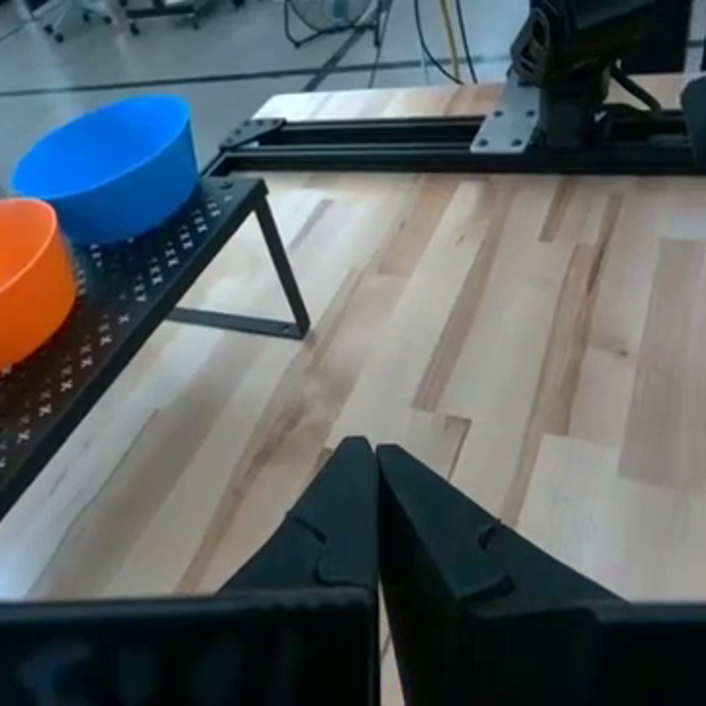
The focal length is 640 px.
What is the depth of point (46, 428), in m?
0.293
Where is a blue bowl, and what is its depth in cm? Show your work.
Pixel: (118, 202)
Opposite edges: (52, 205), (191, 136)
Span in the image = √((191 − 52)² + (205 − 136)²) = 155 px
Actual span ≈ 9.1 cm
Depth = focal length × actual span ÷ span in the image = 640 × 9.1 ÷ 155 = 37.6 cm
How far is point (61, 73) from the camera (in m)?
3.921
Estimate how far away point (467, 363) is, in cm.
43.7
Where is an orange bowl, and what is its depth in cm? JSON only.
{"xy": [6, 310], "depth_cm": 30.8}
